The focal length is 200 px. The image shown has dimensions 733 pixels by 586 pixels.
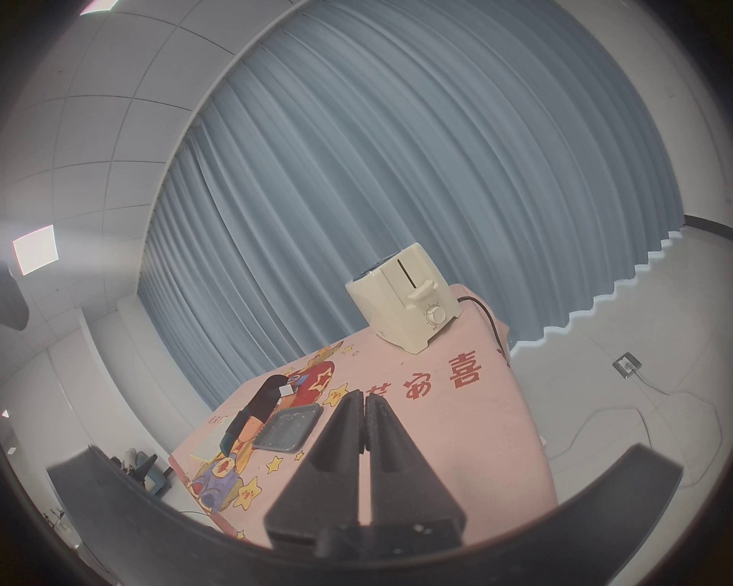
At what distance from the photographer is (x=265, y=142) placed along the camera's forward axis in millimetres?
963

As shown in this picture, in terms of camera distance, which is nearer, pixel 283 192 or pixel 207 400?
pixel 283 192

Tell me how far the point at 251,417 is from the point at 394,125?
1.292 meters

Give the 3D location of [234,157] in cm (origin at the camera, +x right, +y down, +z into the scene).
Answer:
(-92.6, -94.4, 106.2)

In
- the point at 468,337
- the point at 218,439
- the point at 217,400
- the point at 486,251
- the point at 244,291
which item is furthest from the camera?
the point at 217,400

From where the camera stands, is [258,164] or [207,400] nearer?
[258,164]

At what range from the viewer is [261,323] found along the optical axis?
1395 millimetres

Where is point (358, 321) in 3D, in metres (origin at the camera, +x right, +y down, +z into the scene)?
(-0.046, 0.179, 1.197)

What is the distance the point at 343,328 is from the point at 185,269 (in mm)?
1721

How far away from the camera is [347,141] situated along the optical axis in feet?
2.853

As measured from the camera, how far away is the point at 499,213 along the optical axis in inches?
33.14

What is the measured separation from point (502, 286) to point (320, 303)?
1083 mm

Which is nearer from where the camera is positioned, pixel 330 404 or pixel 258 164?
pixel 330 404

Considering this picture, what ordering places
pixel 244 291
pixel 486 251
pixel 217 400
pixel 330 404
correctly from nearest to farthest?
pixel 330 404 → pixel 486 251 → pixel 244 291 → pixel 217 400

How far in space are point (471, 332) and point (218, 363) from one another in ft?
8.203

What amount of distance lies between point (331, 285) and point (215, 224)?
42.46 inches

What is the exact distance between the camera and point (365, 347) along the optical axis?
48.2 cm

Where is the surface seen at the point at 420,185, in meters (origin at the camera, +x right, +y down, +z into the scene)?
(0.269, -0.532, 0.899)

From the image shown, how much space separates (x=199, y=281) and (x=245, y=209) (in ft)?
3.119

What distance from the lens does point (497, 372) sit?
194mm

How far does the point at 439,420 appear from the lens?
187mm

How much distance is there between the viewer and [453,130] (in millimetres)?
756

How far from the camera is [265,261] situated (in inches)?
48.67
